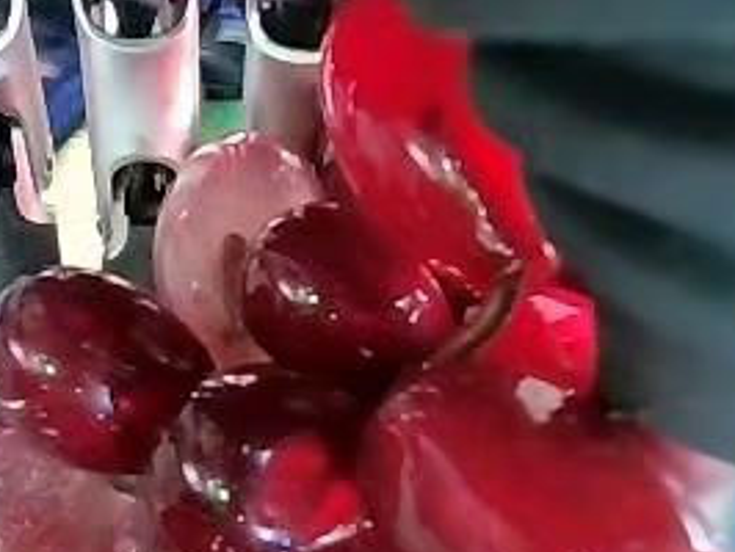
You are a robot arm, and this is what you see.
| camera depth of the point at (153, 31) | 14 cm |
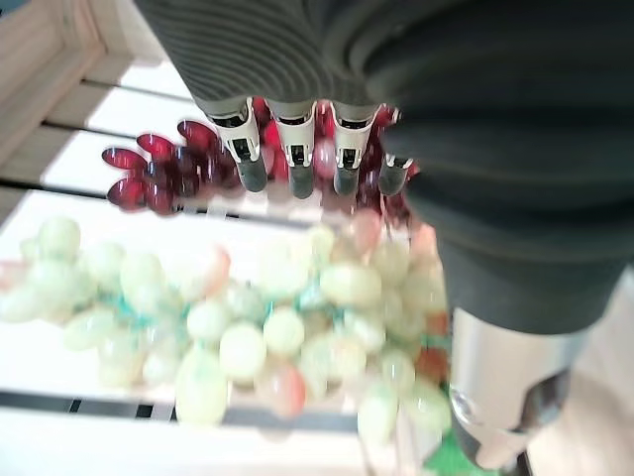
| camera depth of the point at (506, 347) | 7 cm |
